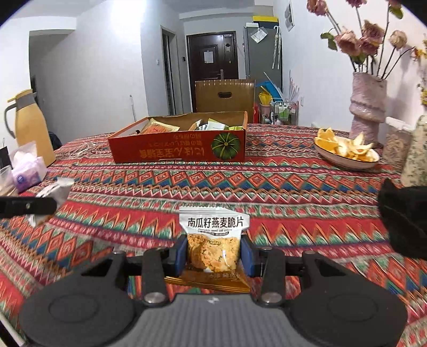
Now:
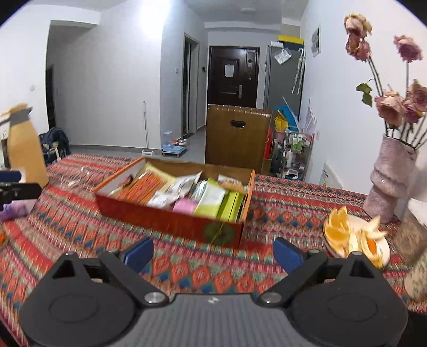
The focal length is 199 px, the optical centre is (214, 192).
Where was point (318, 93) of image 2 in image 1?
[297, 63]
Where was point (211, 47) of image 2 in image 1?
[188, 36]
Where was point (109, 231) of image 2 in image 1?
[125, 169]
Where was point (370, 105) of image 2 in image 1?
[335, 49]
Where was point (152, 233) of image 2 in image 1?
[166, 162]
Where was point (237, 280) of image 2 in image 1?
[249, 177]
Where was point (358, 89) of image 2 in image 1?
[322, 37]
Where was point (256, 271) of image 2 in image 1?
[263, 171]
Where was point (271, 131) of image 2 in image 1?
[256, 105]
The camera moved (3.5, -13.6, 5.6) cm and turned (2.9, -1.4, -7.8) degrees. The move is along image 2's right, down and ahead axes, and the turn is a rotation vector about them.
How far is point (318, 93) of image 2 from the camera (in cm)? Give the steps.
Same point in image 1: (297, 63)
Lens distortion: too large to triangulate
Estimated depth: about 157.0 cm
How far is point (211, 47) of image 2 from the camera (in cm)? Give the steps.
Same point in image 1: (188, 36)
Lens distortion: too large to triangulate
Estimated depth: about 368.2 cm
